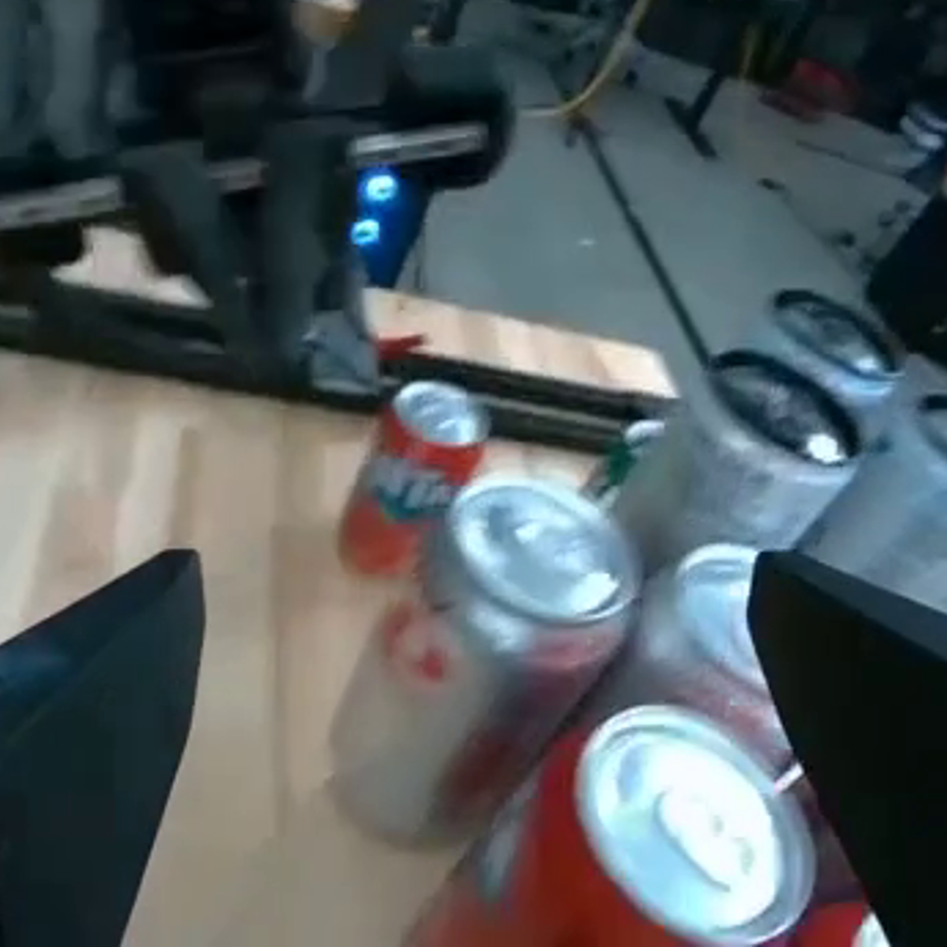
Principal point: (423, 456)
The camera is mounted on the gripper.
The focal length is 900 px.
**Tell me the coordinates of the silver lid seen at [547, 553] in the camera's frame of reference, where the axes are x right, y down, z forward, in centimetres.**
[3.7, 3.1, 25.6]

